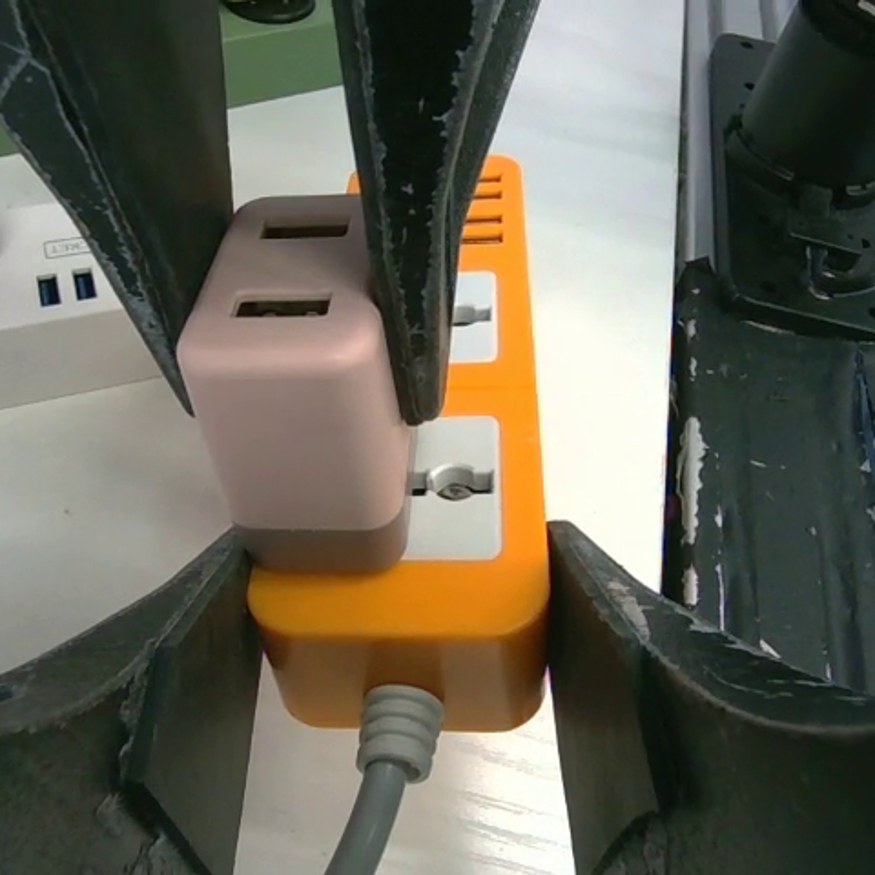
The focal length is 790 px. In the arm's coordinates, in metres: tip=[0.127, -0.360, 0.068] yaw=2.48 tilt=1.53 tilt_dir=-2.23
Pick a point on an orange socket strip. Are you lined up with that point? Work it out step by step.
Orange socket strip: pixel (434, 624)
Where the gripper would land if lowered vertically: (406, 538)
Gap right in the picture ~ 0.003 m
Gap up in the picture ~ -0.025 m
Picture right, in the arm's axes = (cos(yaw), sin(yaw)) = (cos(2.48), sin(2.48)) = (-0.789, 0.614)
Picture up, in the arm's axes = (-sin(yaw), cos(yaw)) = (-0.614, -0.789)
Move = gap right * picture right + gap up * picture up = 0.003 * (-0.789, 0.614) + (-0.025) * (-0.614, -0.789) = (0.013, 0.022) m
Target = tip + move = (0.127, -0.360) + (0.013, 0.022) = (0.140, -0.338) m
Length of the move = sqrt(0.013**2 + 0.022**2) = 0.026 m
Lined up (within 0.02 m)? 0.026 >= 0.02, so no
